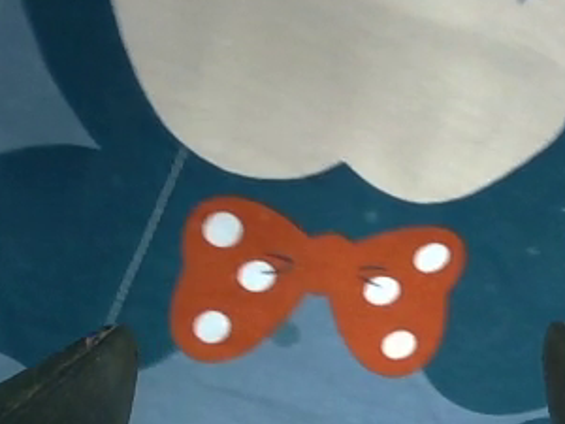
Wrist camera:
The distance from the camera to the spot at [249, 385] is 8.4 in.
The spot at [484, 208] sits 7.5 in from the camera.
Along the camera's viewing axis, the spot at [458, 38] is 6.7 in out.
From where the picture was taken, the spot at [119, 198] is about 7.2 in away.
